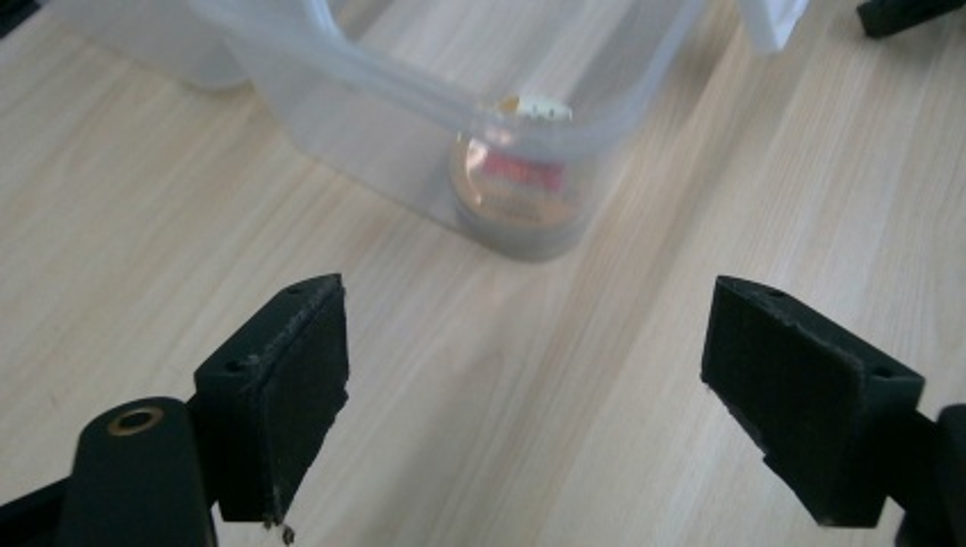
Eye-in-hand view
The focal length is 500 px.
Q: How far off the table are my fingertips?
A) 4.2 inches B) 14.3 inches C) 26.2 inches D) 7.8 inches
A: A) 4.2 inches
